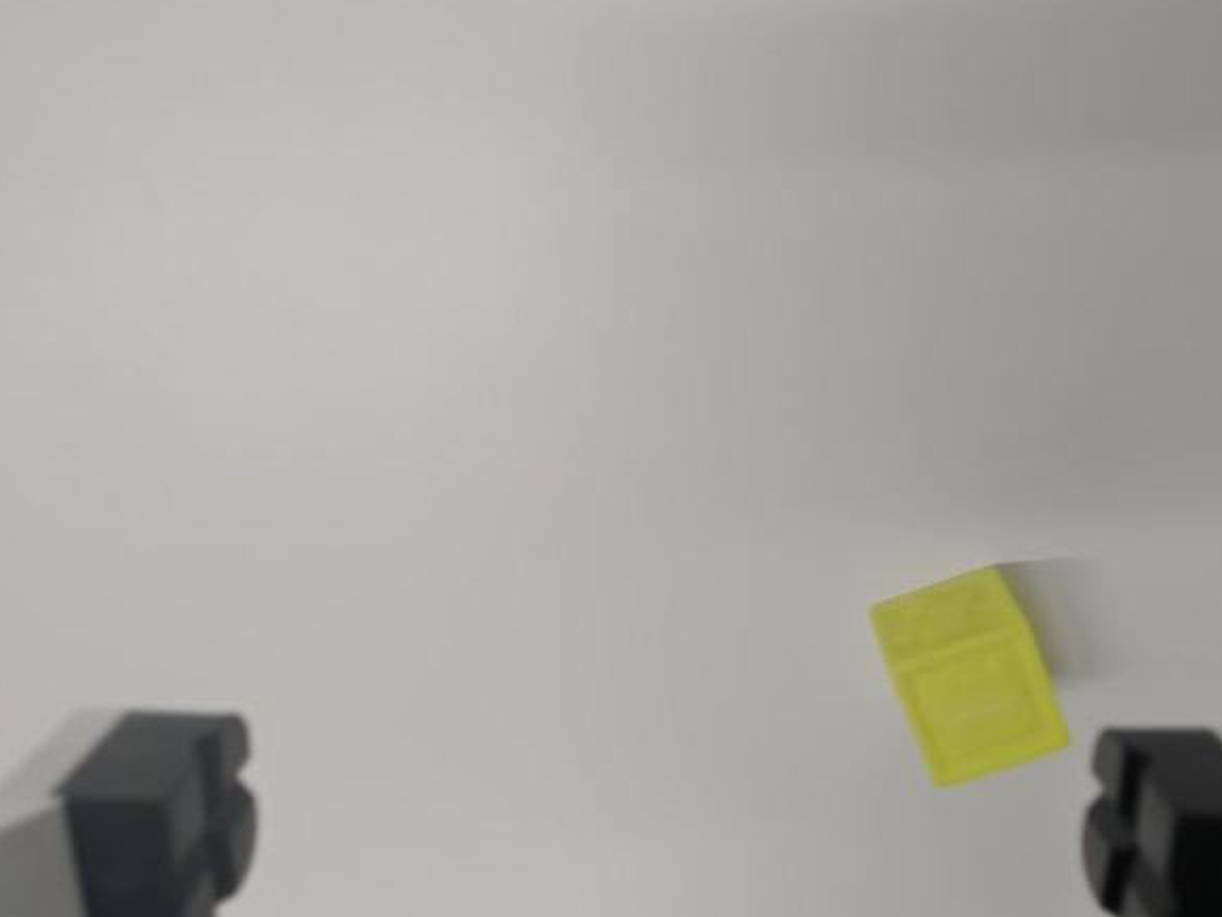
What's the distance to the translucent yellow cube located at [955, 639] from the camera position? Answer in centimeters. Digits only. 39.9
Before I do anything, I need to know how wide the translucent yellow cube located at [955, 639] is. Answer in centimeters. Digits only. 5.3
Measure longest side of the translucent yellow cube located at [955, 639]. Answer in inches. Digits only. 2.9
